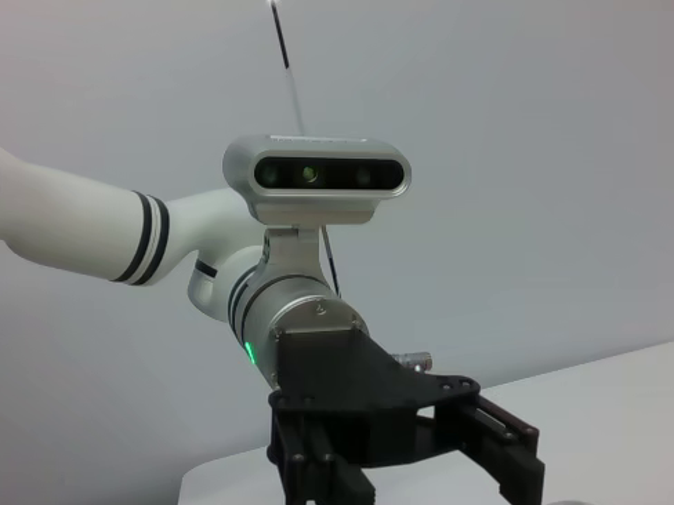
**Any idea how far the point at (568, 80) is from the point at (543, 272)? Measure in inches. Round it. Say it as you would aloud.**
Eight inches

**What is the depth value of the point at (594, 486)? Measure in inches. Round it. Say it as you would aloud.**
Twenty-four inches

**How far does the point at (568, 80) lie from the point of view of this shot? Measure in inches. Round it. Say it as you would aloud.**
Thirty-four inches

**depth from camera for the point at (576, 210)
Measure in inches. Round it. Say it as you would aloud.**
Thirty-four inches

